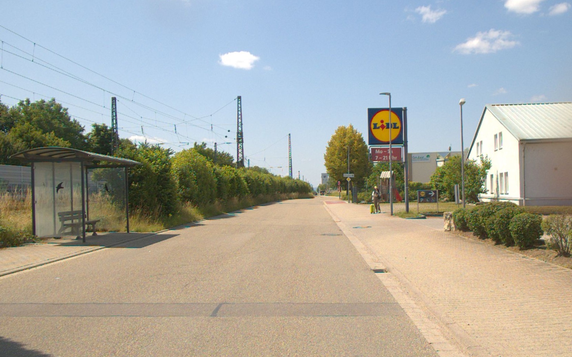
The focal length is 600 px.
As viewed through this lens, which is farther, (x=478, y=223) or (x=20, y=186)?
(x=20, y=186)

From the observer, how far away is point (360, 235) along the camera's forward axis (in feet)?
70.8

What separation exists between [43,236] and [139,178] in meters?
6.65

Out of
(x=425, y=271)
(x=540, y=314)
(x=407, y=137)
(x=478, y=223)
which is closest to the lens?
(x=540, y=314)

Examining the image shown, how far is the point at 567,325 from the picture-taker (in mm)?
6557

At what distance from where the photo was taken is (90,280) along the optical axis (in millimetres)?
10927

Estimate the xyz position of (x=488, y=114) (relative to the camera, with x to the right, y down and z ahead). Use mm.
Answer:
(15516, -4709, 45069)

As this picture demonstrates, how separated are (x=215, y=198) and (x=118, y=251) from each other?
2230cm

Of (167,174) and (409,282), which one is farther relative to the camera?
(167,174)

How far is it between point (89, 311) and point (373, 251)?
888cm

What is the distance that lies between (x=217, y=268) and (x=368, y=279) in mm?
3433

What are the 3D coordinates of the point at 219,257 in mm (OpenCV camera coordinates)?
(-1628, 1858, 14822)

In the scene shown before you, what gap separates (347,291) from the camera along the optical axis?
955 cm

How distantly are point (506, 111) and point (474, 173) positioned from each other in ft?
17.4

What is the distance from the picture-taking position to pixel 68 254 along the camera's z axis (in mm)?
15141

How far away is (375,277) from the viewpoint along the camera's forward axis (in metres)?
11.1

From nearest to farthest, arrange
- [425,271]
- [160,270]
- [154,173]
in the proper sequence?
[425,271] → [160,270] → [154,173]

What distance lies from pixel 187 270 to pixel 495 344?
7.49 metres

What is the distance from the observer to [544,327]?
6.55 meters

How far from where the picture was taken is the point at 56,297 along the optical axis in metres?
9.20

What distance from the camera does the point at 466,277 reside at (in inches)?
410

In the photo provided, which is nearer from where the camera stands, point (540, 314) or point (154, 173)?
point (540, 314)

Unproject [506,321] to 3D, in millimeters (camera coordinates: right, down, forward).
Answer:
(2608, 1615, 6914)
